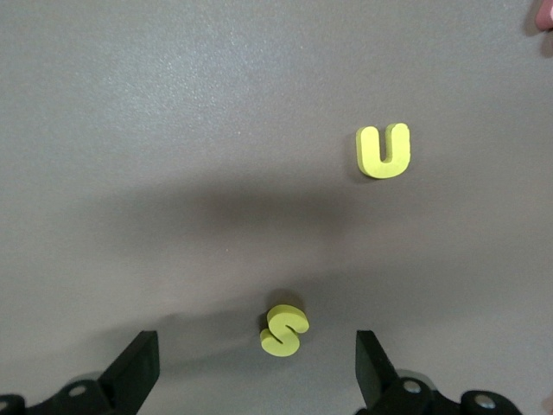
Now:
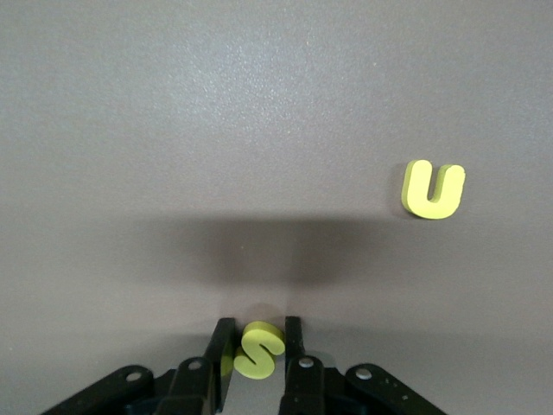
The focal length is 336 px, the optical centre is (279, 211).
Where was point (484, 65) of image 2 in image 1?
[402, 22]
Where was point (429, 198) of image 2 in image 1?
[383, 159]
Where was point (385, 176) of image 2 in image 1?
[339, 149]
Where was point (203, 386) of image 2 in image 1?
on the gripper
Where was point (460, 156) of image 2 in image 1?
[400, 113]
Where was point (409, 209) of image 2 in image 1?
[367, 174]
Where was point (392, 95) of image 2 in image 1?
[326, 72]
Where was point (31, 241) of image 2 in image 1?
[26, 301]
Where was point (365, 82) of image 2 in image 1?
[297, 67]
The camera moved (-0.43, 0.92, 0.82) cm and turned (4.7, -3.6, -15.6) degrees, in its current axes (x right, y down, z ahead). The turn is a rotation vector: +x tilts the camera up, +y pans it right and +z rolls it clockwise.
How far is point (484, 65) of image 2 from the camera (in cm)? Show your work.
In image 1: (402, 22)
Lens distortion: small
Corrected for the turn = (402, 22) rotated by (-4.7, 3.6, 15.6) degrees = (464, 93)
Parallax in y = 93 - 65 = 28 px
Pixels from centre = 93 - 211 = -118 px
Depth = (focal length * move down - pixels from centre * move ahead) / parallax = (336 * 0.92 - (-118) * 0.82) / 28 = (309.12 - (-96.76)) / 28 = 405.88 / 28 = 14.5 cm
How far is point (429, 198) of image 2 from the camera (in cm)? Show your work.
In image 1: (383, 159)
Lens distortion: small
Corrected for the turn = (383, 159) rotated by (-4.7, 3.6, 15.6) degrees = (412, 219)
Parallax in y = 219 - 198 = 21 px
Pixels from centre = 219 - 211 = 8 px
Depth = (focal length * move down - pixels from centre * move ahead) / parallax = (336 * 0.92 - 8 * 0.82) / 21 = (309.12 - 6.56) / 21 = 302.56 / 21 = 14.4 cm
